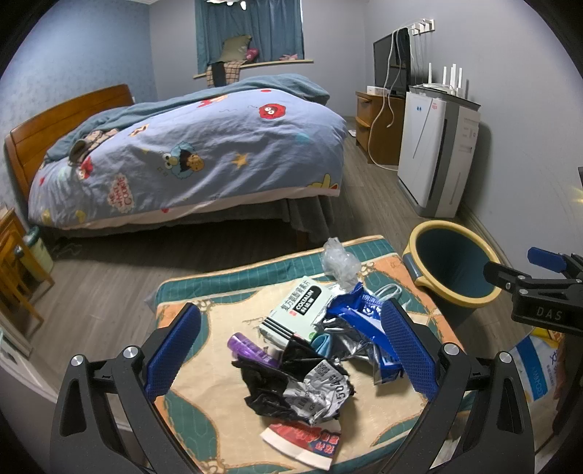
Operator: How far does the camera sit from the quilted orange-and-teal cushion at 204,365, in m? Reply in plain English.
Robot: Along the camera's viewing axis, the quilted orange-and-teal cushion at 204,365 is 0.298m out.
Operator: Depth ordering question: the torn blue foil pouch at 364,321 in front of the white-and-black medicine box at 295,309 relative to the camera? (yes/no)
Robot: yes
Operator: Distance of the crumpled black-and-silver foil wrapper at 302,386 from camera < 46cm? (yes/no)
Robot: yes
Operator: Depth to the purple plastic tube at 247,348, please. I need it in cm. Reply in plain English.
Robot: From the lens, the purple plastic tube at 247,348 is about 29.6cm away.
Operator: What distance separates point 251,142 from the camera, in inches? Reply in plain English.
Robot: In camera coordinates, point 251,142 has a depth of 21.9in.
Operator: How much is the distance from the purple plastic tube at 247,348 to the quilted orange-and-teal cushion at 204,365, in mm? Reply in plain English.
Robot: From the purple plastic tube at 247,348 to the quilted orange-and-teal cushion at 204,365 it is 86mm.
